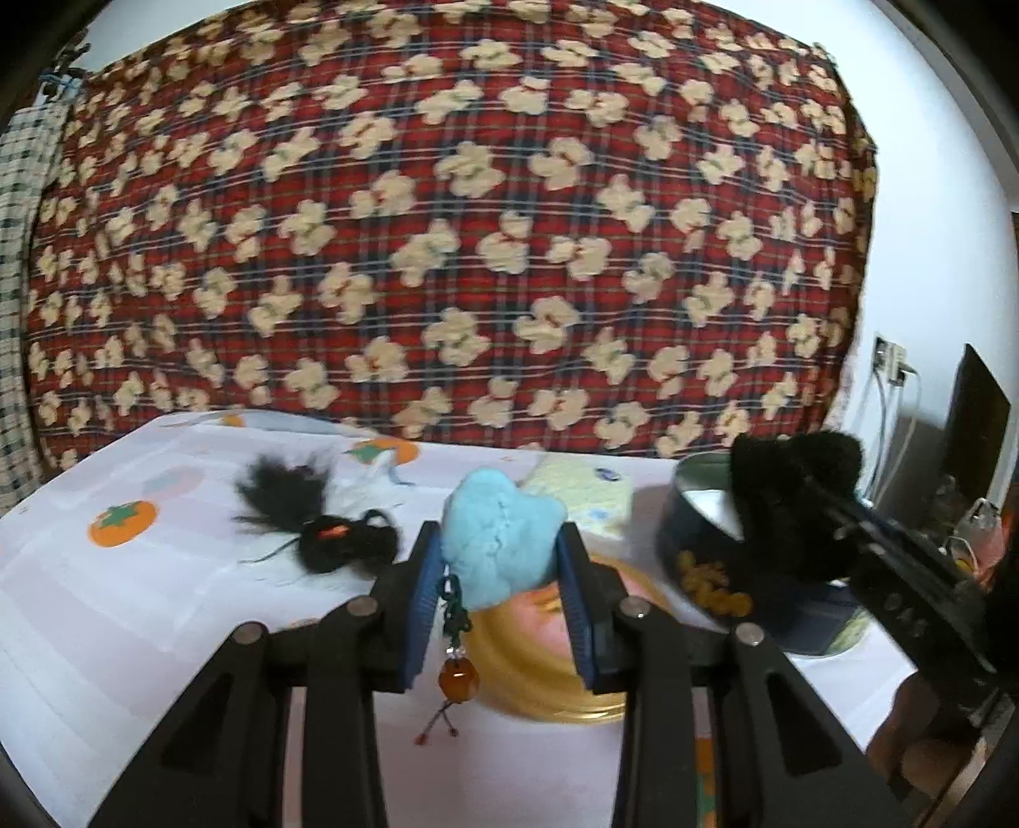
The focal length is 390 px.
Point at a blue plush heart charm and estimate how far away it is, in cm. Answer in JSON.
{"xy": [500, 530], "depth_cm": 11.1}
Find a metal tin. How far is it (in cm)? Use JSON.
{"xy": [702, 550], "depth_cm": 25.2}
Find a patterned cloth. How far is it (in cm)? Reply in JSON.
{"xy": [486, 222], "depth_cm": 40.7}
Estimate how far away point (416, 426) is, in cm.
51.4
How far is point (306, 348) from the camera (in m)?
0.450
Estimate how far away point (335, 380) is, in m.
0.472
